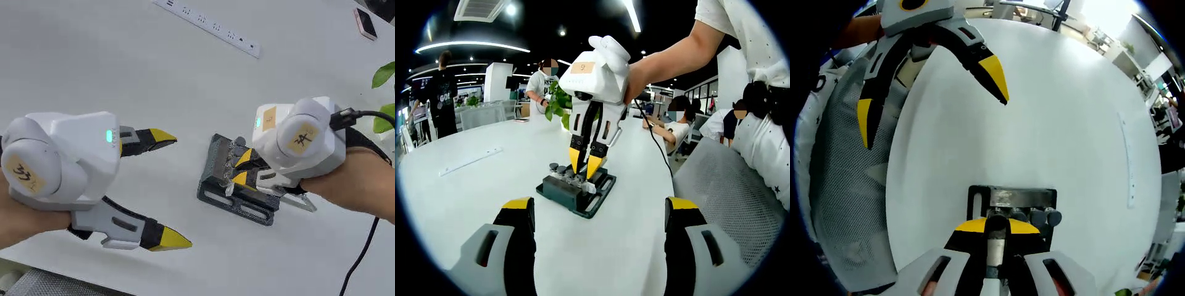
Question: Need the closer of the surface at <1001, 50> and the surface at <999, 155> to the camera.
Answer: surface at <999, 155>

Question: Find the depth of the surface at <1018, 201>. Measure in inches.
Answer: 5.7

Question: What's the camera's distance to the surface at <928, 75> in inches?
Answer: 9.0

Question: What depth does the camera see the surface at <920, 231> at in inches?
Answer: 6.5

Question: Give me the depth of the surface at <922, 131>. Measure in inches.
Answer: 7.9

Question: distance from camera to the surface at <903, 187> in inches?
Answer: 7.0

Question: Estimate the true distance between the surface at <1018, 201> and the surface at <922, 131>. Measure in inches.
Answer: 7.4

Question: Taking depth into account, what's the distance between the surface at <928, 75> and the surface at <999, 155> in inches?
Answer: 9.4

